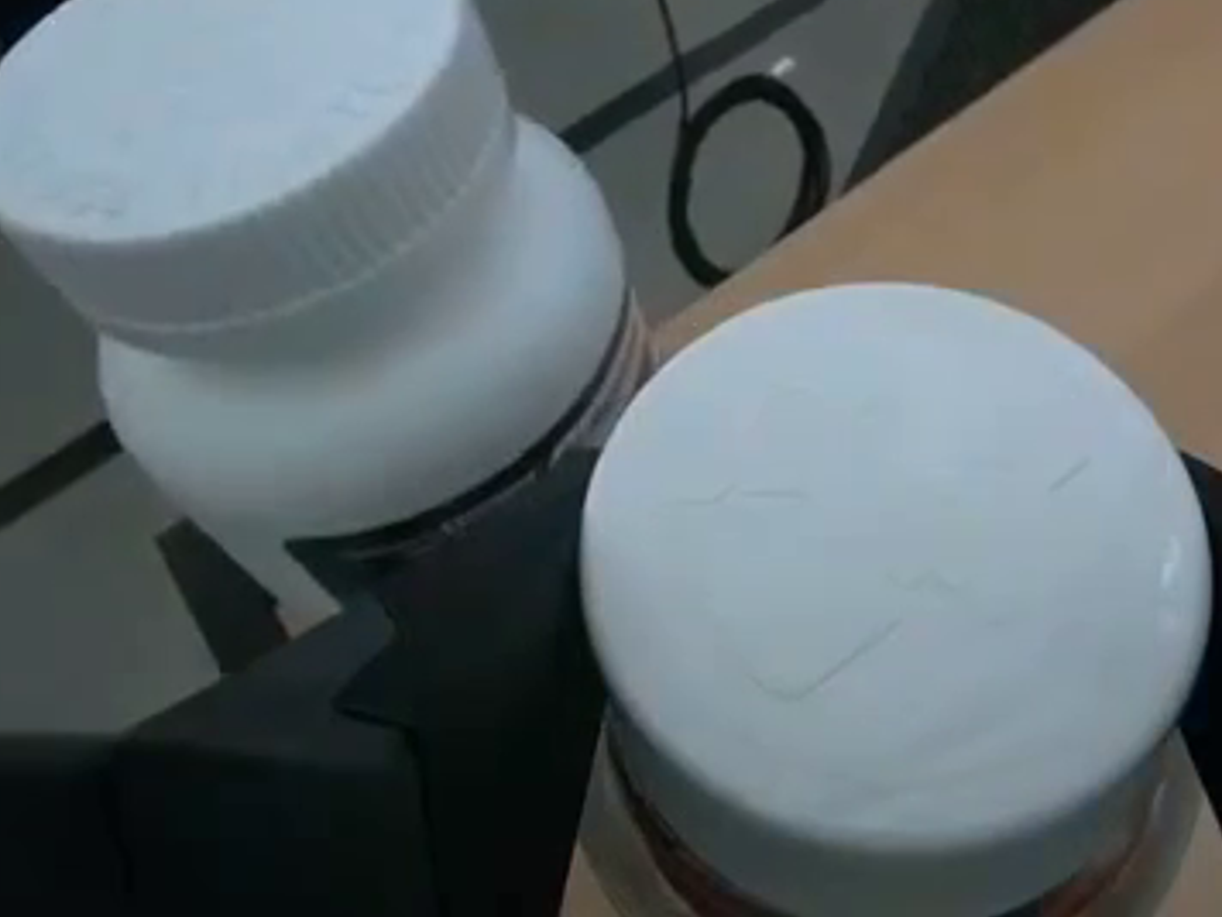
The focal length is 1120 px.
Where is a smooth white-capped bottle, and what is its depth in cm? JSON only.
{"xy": [901, 585], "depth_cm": 8.0}
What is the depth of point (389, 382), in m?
0.11
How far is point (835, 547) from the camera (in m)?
0.08
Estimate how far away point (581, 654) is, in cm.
8.7
